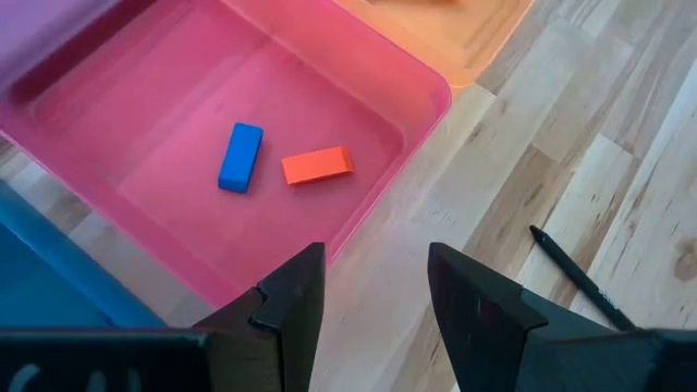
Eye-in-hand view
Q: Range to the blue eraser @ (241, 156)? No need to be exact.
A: Approximately 25 centimetres.
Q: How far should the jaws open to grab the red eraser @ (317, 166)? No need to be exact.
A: Approximately 2 centimetres.
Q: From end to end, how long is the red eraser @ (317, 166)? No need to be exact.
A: Approximately 5 centimetres.
